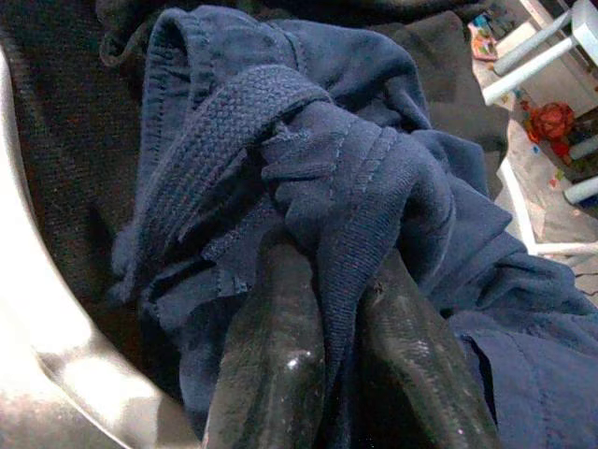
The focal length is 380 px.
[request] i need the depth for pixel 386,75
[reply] Its depth is about 11.7 cm.
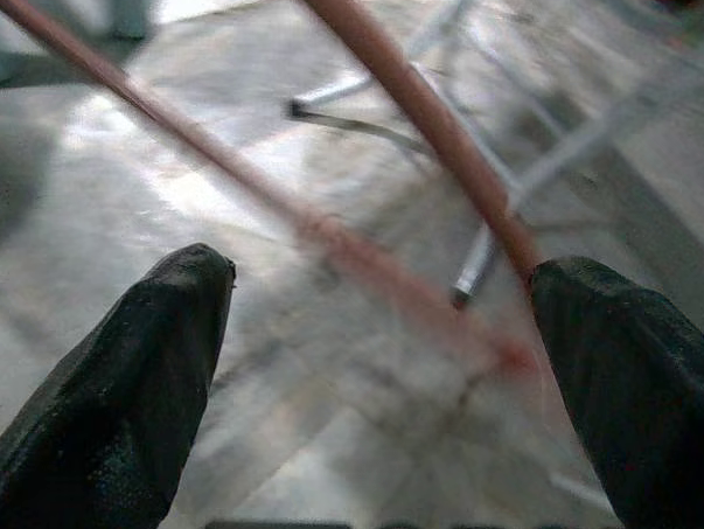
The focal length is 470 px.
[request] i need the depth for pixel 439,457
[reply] Its depth is about 78.6 cm.
